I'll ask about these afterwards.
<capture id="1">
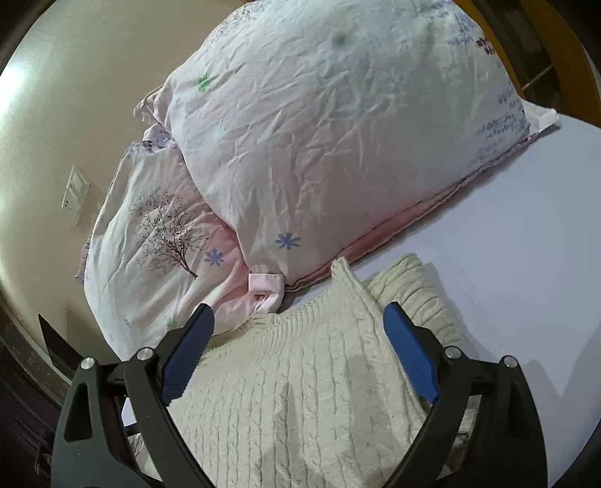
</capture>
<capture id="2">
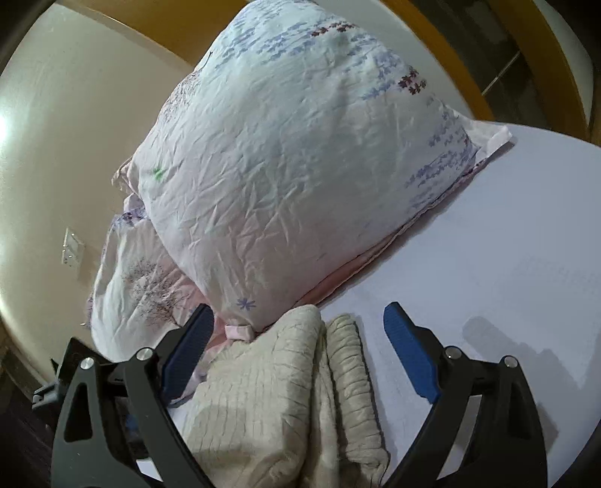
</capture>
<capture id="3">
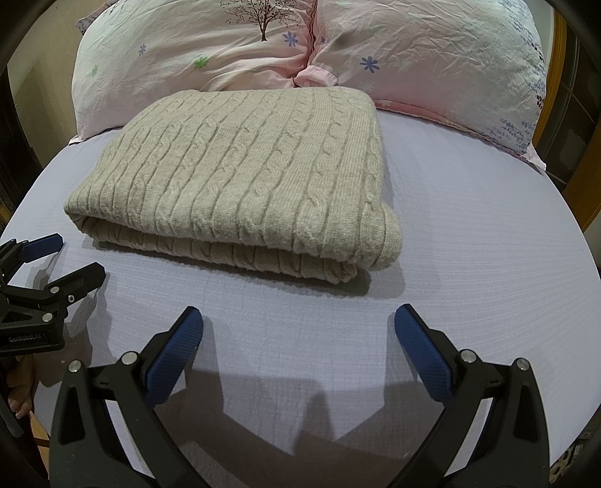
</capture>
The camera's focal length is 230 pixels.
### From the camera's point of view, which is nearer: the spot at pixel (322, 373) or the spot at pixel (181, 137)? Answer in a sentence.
I'd say the spot at pixel (322, 373).

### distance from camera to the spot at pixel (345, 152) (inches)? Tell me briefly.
Looks like 4.5 inches.

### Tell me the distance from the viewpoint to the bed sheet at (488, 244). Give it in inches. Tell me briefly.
Close to 5.4 inches.

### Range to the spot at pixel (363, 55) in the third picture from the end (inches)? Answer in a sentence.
I'd say 5.0 inches.

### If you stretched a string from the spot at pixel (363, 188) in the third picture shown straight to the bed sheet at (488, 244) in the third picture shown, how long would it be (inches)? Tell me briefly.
Just about 5.0 inches.

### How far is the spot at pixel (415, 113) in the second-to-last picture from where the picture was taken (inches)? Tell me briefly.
Close to 6.4 inches.

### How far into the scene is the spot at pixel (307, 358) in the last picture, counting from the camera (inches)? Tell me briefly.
Roughly 3.9 inches from the viewpoint.

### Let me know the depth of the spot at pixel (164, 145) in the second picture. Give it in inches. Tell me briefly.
Estimated at 8.6 inches.

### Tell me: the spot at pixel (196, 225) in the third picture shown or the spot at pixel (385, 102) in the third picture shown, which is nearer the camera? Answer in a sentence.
The spot at pixel (196, 225) in the third picture shown is closer to the camera.

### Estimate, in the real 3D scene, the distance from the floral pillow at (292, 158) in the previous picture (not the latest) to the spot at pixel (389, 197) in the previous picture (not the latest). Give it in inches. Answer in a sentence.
I get 3.8 inches.

